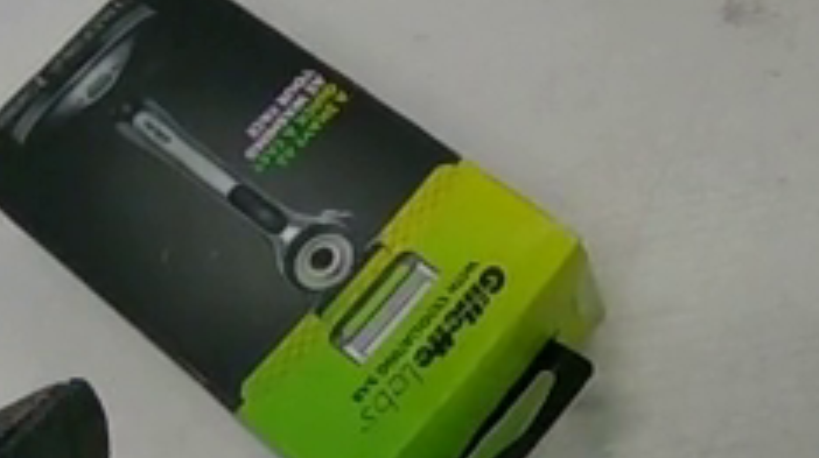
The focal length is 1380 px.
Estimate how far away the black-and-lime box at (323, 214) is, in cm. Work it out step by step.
Actual span ≈ 9.4 cm
Opposite edges: (187, 369), (407, 120)
Span in the image = sqrt((407 - 187)^2 + (369 - 120)^2) = 332 px
Depth = focal length * actual span / span in the image = 1380 * 9.4 / 332 = 39.1 cm
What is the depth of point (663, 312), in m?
0.42
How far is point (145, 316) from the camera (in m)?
0.39
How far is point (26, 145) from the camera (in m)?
0.42
